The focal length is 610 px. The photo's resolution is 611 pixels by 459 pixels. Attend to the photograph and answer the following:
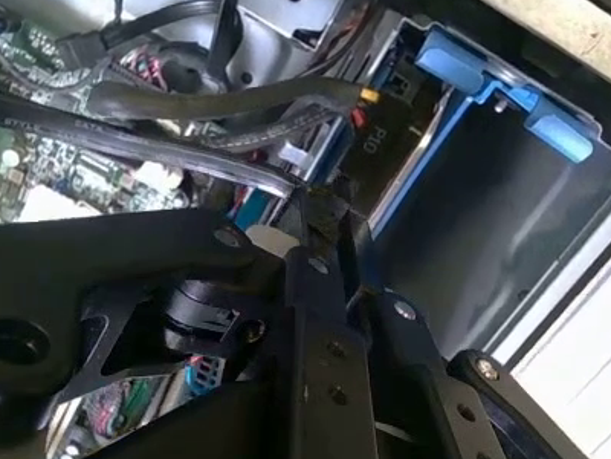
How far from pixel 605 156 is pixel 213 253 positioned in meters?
0.113

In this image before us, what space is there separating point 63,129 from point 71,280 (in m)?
0.072

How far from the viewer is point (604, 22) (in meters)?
0.129

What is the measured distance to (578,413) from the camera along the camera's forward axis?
373 millimetres

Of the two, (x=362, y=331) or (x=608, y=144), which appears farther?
(x=608, y=144)

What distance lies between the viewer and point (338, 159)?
0.161 m

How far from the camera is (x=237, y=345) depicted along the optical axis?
0.110 m

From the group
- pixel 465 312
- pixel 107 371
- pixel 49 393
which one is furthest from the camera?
pixel 465 312

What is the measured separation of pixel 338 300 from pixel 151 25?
0.656ft

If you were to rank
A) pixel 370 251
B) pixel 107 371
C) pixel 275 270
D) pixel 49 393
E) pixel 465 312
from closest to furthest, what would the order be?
pixel 49 393, pixel 107 371, pixel 275 270, pixel 370 251, pixel 465 312

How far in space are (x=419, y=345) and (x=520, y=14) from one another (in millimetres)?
73

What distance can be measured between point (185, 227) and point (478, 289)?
12.2cm

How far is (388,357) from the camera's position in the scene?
0.352 feet

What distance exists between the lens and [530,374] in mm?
365

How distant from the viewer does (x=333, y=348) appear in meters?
0.092

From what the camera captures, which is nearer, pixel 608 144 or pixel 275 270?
pixel 275 270

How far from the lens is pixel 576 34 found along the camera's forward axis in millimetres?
130

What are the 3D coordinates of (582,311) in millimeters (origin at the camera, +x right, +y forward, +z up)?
(161, 347, -48)

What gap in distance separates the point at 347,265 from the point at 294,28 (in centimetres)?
9.8

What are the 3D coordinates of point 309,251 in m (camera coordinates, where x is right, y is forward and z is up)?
(0.001, 0.126, -0.005)

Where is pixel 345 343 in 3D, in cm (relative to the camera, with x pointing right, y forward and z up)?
(0.6, 9.4, -1.8)

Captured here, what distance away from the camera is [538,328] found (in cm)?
16.1

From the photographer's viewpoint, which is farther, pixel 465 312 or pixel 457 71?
pixel 465 312
